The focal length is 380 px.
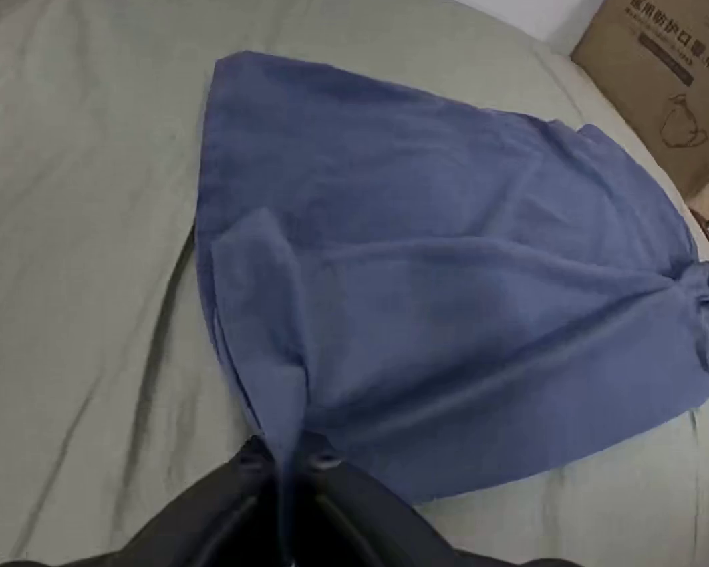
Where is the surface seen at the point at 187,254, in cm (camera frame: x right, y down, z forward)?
(-8.8, -1.6, 18.7)

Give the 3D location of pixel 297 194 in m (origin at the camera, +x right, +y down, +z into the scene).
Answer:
(-0.035, -0.055, 0.229)

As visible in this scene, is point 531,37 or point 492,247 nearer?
point 492,247

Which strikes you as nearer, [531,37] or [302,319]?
[302,319]

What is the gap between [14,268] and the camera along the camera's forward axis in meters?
0.146

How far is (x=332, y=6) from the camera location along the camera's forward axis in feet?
1.508

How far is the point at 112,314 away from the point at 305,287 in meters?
0.098

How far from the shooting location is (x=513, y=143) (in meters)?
0.352

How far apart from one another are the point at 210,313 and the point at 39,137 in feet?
0.630

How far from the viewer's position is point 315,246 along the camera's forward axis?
0.689 ft

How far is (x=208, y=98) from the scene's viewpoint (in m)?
0.252

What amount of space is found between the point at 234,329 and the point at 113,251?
81mm

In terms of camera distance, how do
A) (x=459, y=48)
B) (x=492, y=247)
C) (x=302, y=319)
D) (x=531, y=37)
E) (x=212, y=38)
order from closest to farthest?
(x=302, y=319)
(x=492, y=247)
(x=212, y=38)
(x=459, y=48)
(x=531, y=37)

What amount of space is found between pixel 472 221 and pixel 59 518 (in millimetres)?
300

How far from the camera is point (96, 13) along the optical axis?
29.8 cm

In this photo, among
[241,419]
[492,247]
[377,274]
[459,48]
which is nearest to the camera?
[241,419]

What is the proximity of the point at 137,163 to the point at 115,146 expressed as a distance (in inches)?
1.02

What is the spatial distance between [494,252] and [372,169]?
0.101m

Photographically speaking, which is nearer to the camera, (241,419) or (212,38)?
(241,419)

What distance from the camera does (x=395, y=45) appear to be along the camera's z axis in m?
0.431

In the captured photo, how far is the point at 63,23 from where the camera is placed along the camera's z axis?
274 mm

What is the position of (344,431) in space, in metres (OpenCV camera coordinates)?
(-0.003, 0.067, 0.163)

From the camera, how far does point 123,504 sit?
0.120 m
